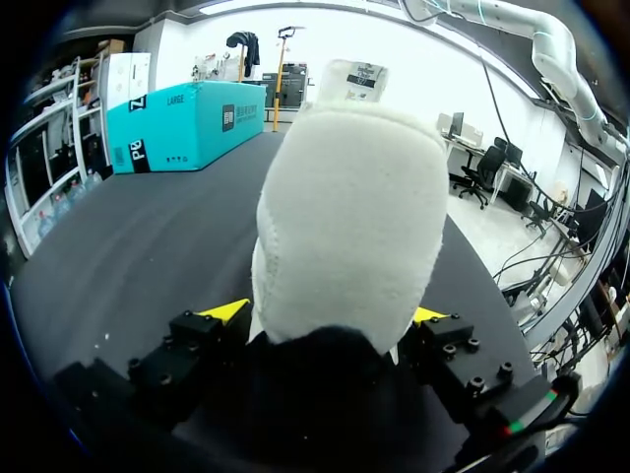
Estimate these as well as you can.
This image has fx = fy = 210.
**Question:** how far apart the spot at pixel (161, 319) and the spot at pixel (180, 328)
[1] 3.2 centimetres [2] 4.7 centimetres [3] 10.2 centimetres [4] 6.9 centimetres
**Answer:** 4

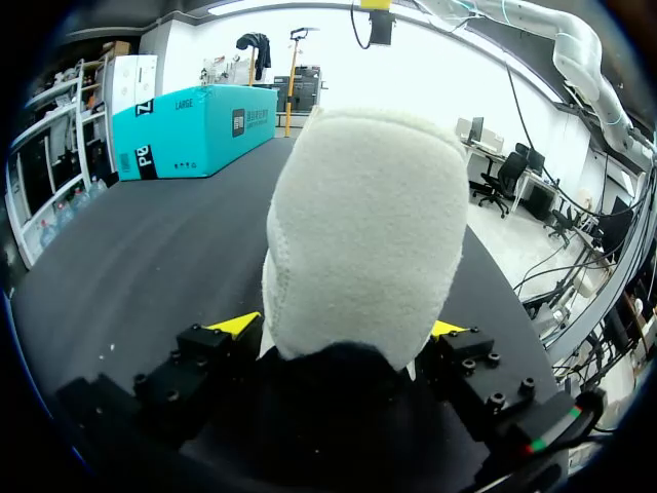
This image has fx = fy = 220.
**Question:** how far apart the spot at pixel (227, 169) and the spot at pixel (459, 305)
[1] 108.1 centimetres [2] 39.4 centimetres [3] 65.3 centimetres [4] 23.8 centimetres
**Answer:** 2

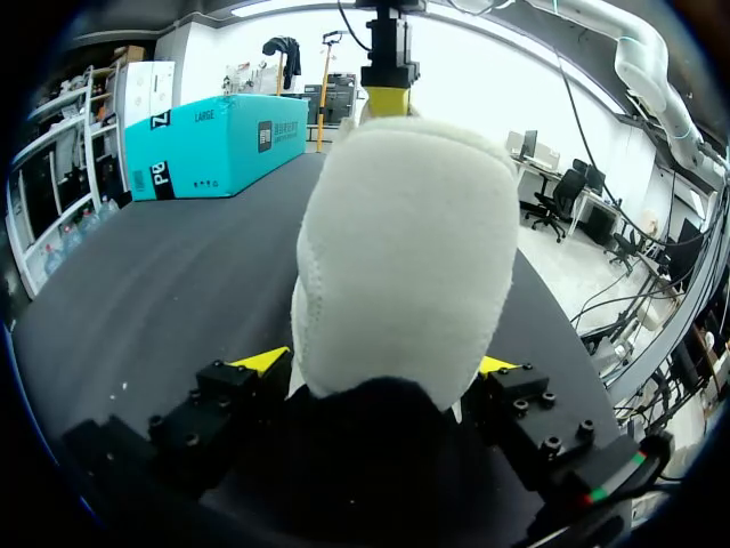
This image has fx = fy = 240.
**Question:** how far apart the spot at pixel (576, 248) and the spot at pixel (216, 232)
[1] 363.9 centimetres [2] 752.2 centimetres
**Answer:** 1

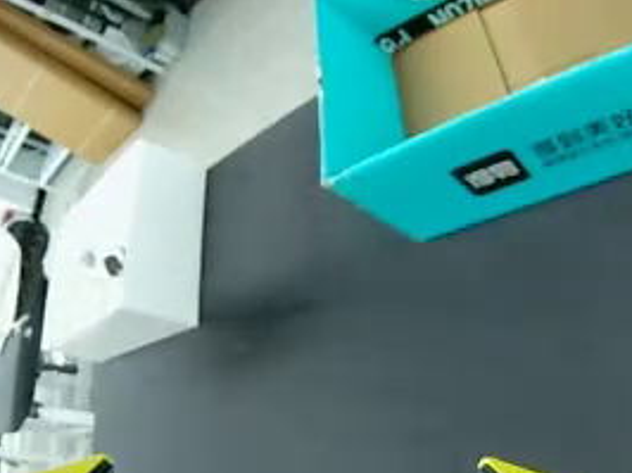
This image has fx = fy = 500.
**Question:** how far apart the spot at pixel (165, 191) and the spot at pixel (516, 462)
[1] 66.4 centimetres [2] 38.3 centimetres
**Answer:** 1

